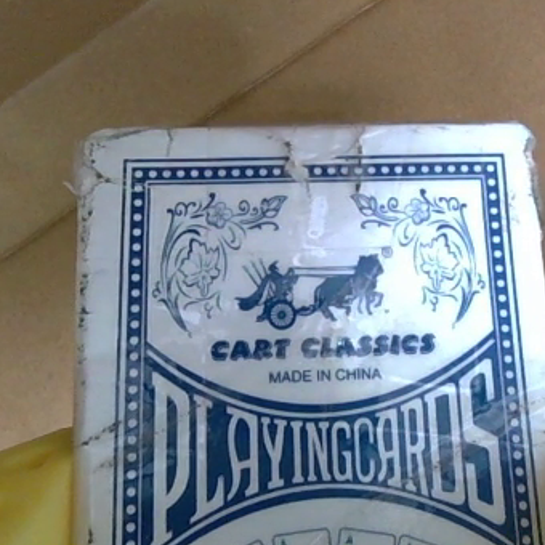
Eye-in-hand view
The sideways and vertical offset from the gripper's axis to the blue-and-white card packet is 0.0 inches to the left and 0.8 inches up.
